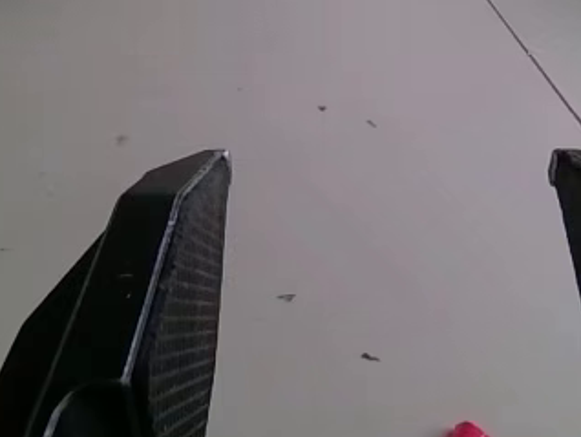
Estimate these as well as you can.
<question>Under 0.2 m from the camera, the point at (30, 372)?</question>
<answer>Yep.</answer>
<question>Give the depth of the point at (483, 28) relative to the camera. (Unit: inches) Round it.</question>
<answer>13 in.</answer>
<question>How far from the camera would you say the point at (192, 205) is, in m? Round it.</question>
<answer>0.08 m.</answer>
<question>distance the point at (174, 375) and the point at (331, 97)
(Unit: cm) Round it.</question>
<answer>23 cm.</answer>
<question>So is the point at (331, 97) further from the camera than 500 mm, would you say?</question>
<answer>Nope.</answer>
